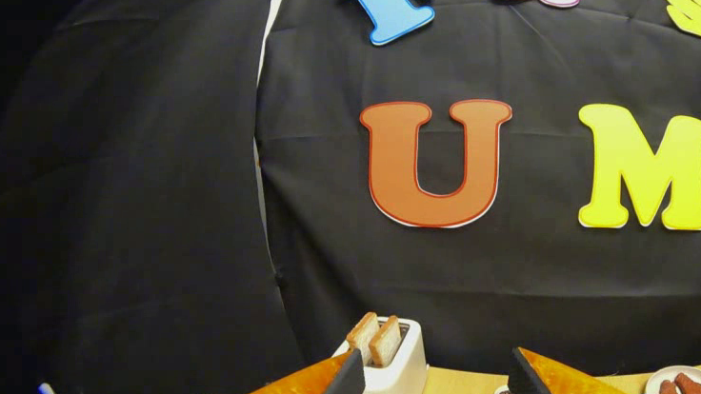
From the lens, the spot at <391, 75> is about 60.2 centimetres away.
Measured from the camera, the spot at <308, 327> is 72.4 centimetres away.
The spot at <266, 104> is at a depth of 69.0 centimetres.
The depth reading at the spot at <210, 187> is 58.6 centimetres.
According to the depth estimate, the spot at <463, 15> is 51.3 centimetres from the camera.
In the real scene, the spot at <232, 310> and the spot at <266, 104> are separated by 52.6 centimetres, point to point.
